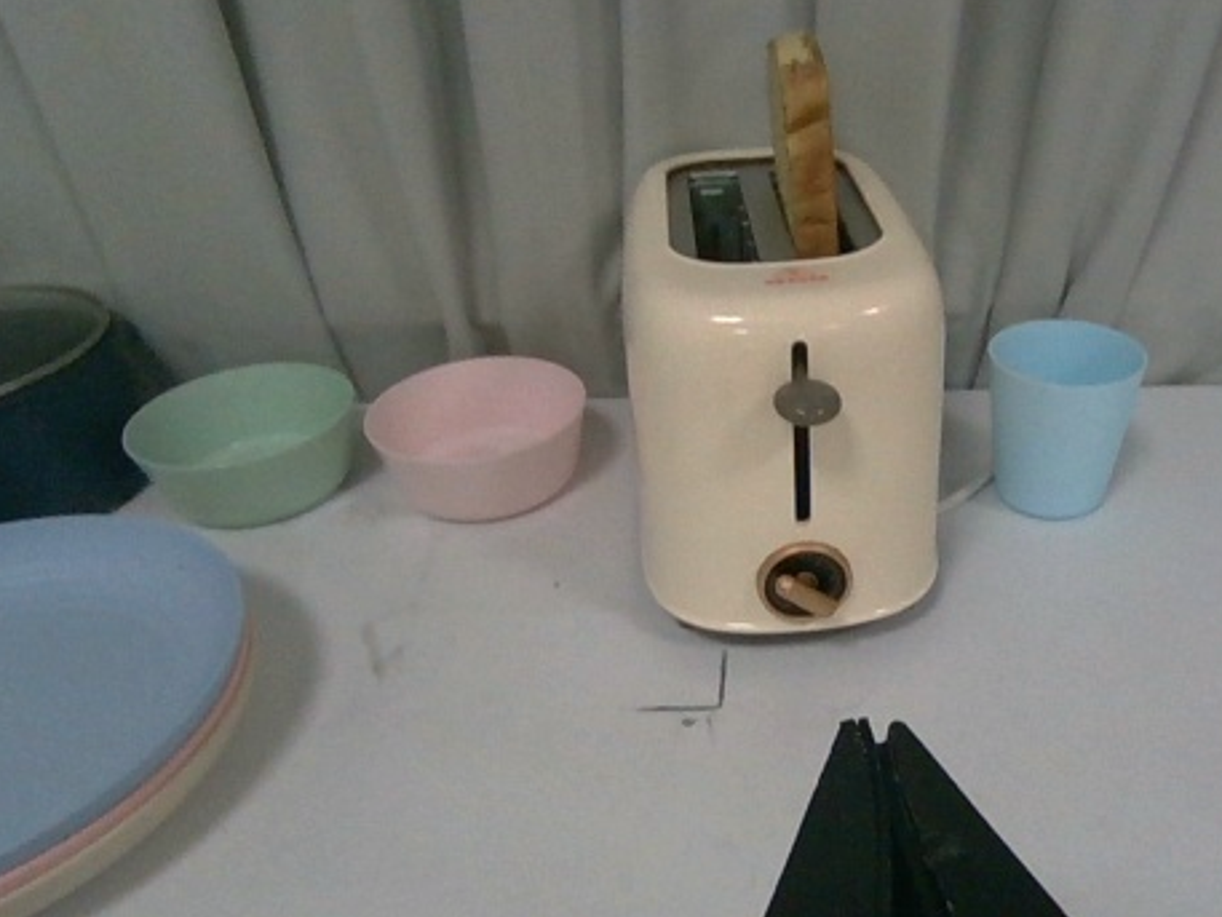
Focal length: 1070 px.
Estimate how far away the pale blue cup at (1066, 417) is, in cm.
56.2
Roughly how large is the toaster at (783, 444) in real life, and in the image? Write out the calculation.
Real span ≈ 18.8 cm
Endpoints: (783, 212), (783, 632)
Span in pixels = 632 - 212 = 420 px
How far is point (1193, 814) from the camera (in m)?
0.392
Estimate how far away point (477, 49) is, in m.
0.522
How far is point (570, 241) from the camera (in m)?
0.589
